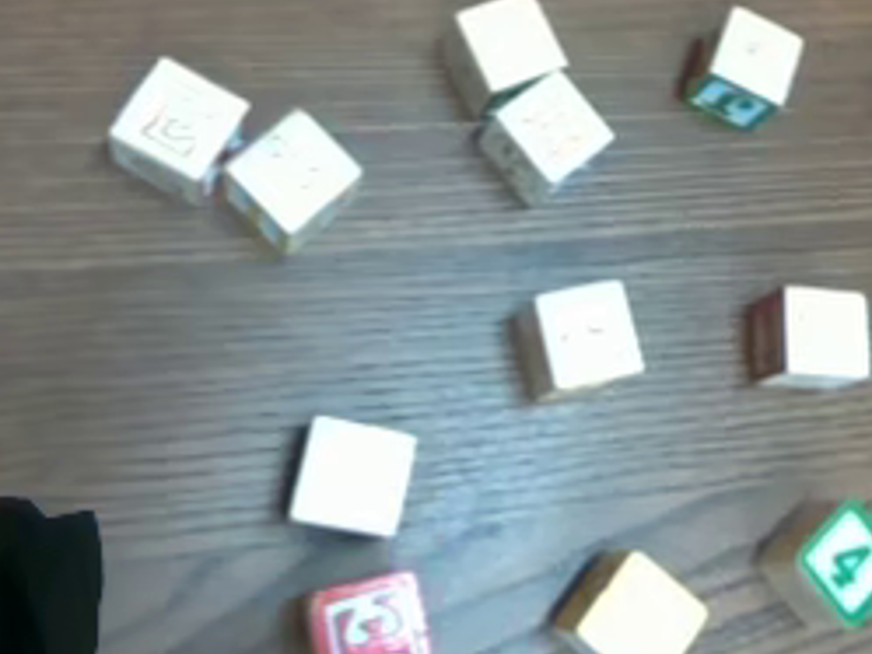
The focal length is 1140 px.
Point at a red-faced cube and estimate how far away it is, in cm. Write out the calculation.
Position in the image: (369, 641)
Edges: (316, 651), (426, 627)
Span in pixels = √((426 − 316)² + (651 − 627)²) = 113 px
True span ≈ 3.0 cm
Distance from the camera = focal length × true span / span in pixels = 1140 × 3.0 / 113 = 30.3 cm
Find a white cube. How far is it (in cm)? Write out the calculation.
Position in the image: (351, 480)
Edges: (301, 467), (407, 488)
Span in pixels = √((407 − 301)² + (488 − 467)²) = 108 px
True span ≈ 3.1 cm
Distance from the camera = focal length × true span / span in pixels = 1140 × 3.1 / 108 = 32.7 cm
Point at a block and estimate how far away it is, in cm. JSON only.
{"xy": [632, 617], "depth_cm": 33.7}
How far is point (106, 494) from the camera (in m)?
0.33
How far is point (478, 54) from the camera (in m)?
0.38
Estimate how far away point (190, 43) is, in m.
0.38
